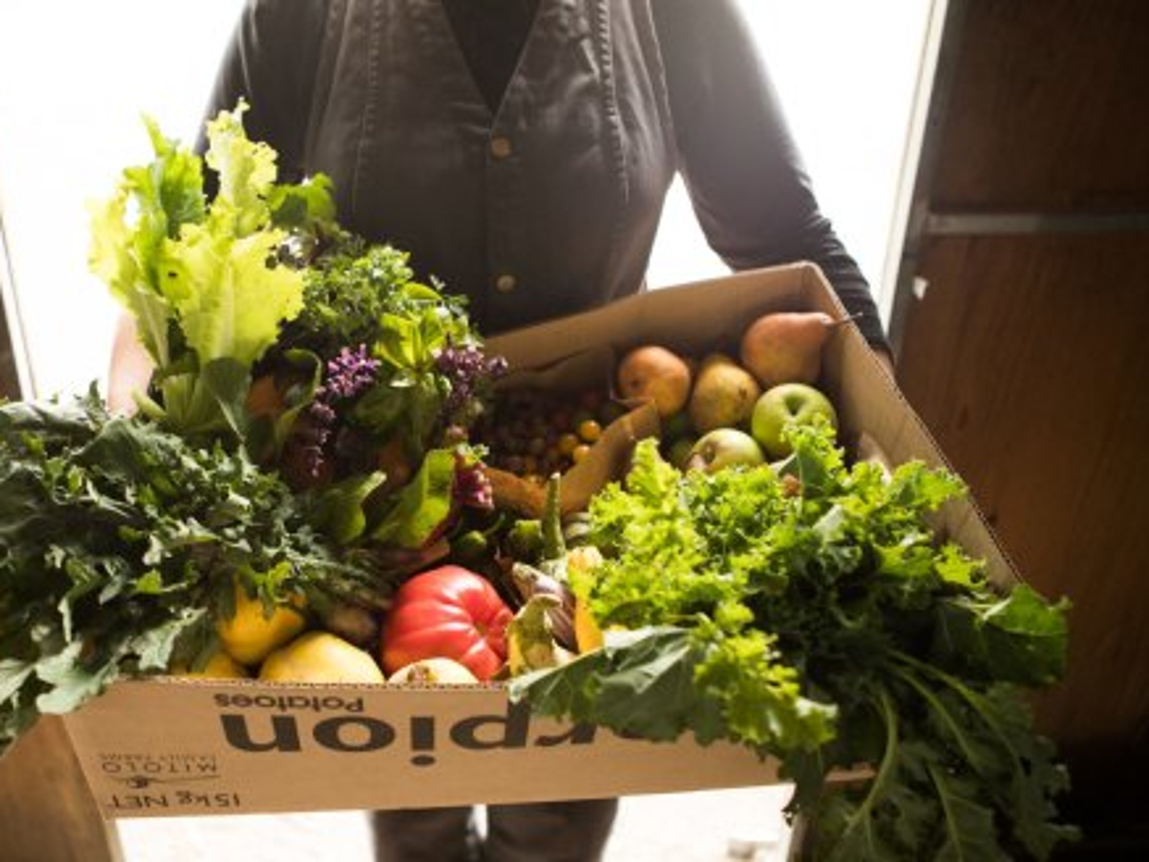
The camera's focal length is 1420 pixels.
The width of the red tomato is 67 millimetres.
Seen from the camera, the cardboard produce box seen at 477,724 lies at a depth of 743 millimetres.
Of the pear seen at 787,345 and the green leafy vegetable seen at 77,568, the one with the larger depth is the pear.
